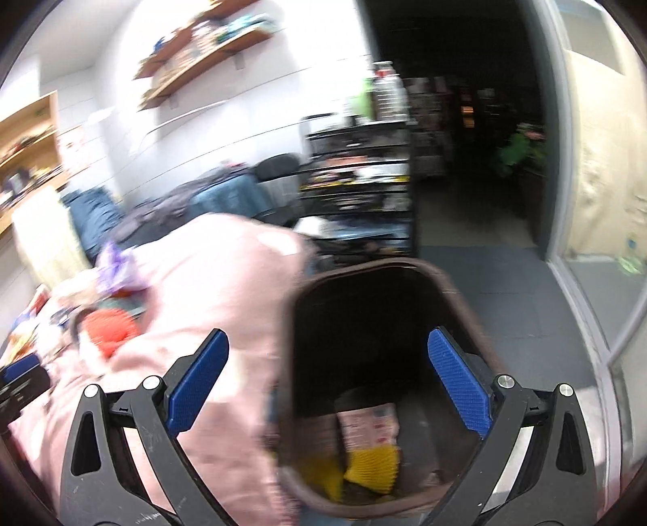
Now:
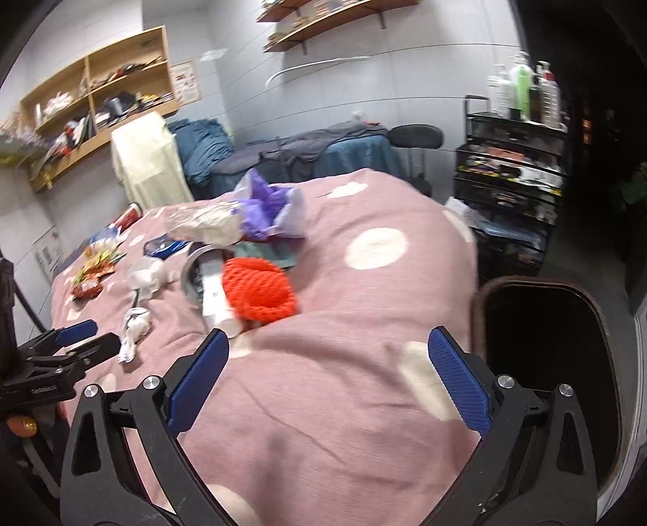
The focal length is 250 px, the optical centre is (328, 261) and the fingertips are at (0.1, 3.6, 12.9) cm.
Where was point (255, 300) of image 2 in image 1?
[103, 338]
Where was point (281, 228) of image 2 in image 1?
[123, 282]
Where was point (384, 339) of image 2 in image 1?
[161, 344]
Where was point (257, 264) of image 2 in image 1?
[108, 313]
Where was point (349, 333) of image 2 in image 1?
[147, 346]
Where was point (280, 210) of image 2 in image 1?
[121, 268]
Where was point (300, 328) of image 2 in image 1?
[124, 350]
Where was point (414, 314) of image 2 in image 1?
[198, 324]
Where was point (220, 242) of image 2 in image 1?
[86, 302]
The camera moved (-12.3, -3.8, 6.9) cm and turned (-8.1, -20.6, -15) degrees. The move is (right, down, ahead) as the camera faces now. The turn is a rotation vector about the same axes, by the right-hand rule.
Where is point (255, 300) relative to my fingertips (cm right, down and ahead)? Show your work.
In image 1: (103, 338)
Lens distortion: too large to triangulate
Depth ≈ 21.7 cm
Right of the camera ≈ -6.6 cm
Down from the camera ≈ 3.5 cm
Offset = (right, down, depth) - fingertips = (-6.6, 3.5, 21.7) - (0.1, 3.6, 12.9) = (-6.7, -0.1, 8.8) cm
Between the fingers? no
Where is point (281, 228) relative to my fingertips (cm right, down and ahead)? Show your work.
In image 1: (123, 282)
Lens distortion: too large to triangulate
Depth ≈ 28.3 cm
Right of the camera ≈ -5.4 cm
Down from the camera ≈ -3.9 cm
Offset = (right, down, depth) - fingertips = (-5.4, -3.9, 28.3) - (0.1, 3.6, 12.9) = (-5.5, -7.5, 15.4) cm
Between the fingers? no
